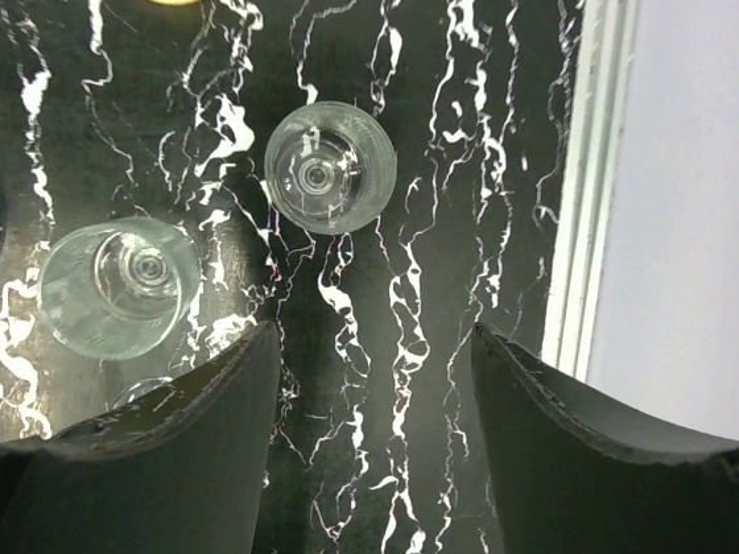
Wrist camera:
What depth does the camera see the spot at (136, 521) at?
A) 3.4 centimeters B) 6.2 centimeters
B)
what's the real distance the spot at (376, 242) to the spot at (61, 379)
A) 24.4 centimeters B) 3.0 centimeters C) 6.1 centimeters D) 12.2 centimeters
A)
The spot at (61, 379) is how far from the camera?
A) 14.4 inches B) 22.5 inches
A)
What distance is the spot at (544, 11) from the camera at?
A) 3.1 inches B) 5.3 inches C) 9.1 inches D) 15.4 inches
D)
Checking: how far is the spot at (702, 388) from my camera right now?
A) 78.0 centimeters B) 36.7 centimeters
B)
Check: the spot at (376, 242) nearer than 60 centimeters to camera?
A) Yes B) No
A)
